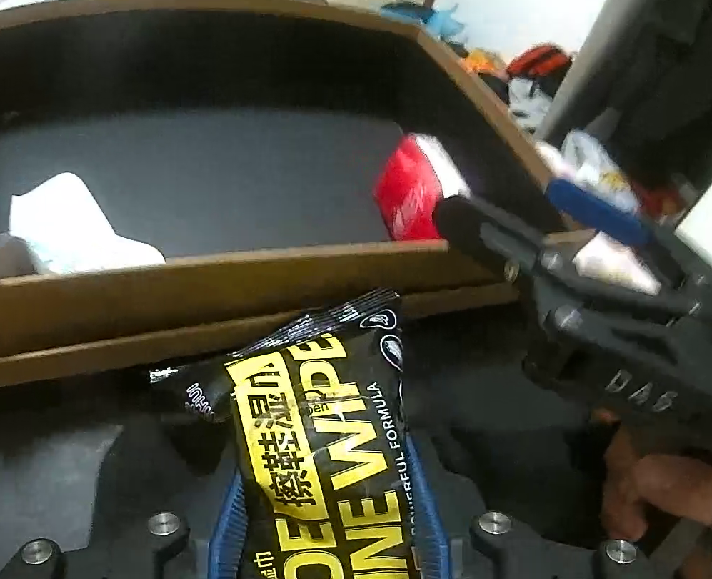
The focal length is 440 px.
Measured from the camera, the black wipes pack located at x=316, y=456 is 0.105 m away.
Relative to the camera, point x=139, y=78 sits at a depth of 0.257 m.
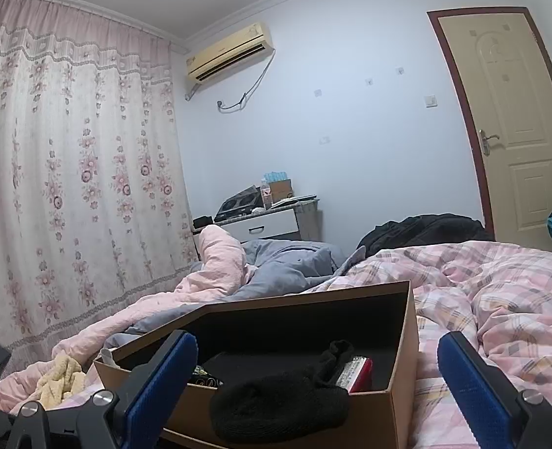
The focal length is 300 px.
Measured from the camera, the cream door located at x=513, y=122 is 1.565 m away.
Relative to the camera, the air conditioner located at x=229, y=53 sits at a depth of 2.223 m.
